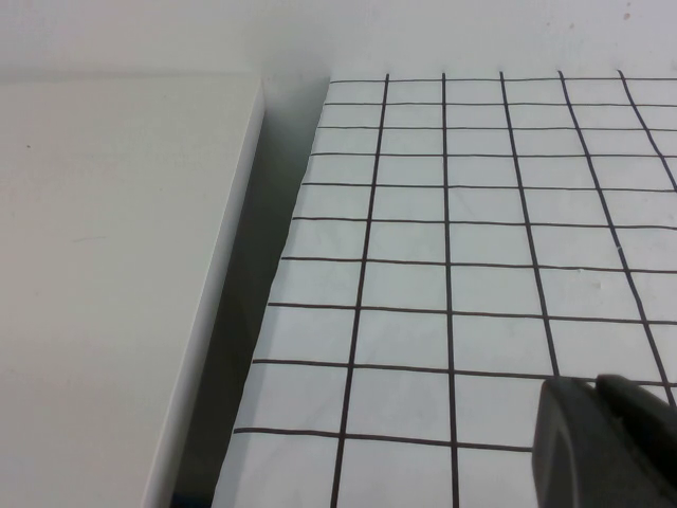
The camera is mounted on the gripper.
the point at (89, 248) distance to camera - 40.4 centimeters
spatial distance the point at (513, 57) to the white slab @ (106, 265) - 37.4 centimeters
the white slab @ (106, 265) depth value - 39.0 centimeters
